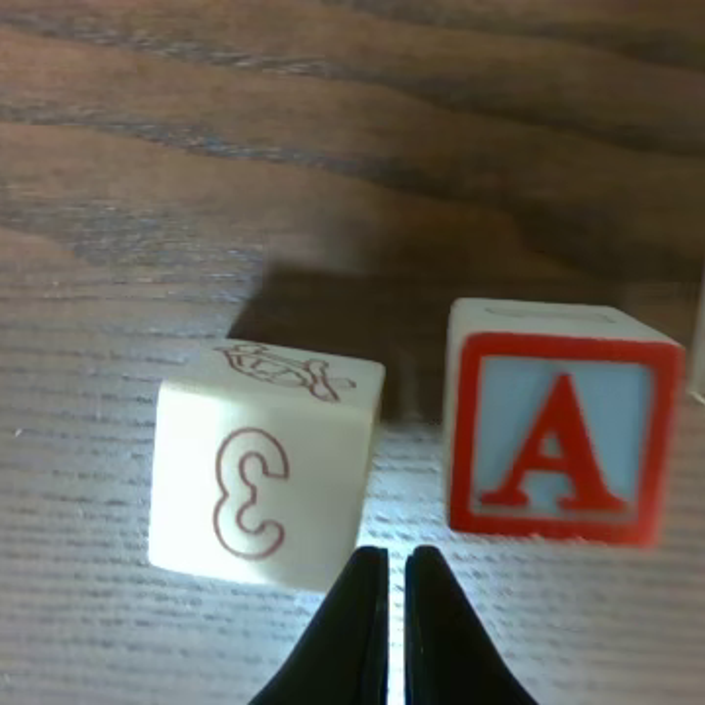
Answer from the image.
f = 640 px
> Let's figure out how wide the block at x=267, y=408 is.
3.0 centimeters
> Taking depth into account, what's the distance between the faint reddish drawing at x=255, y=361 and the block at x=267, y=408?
1.7 centimeters
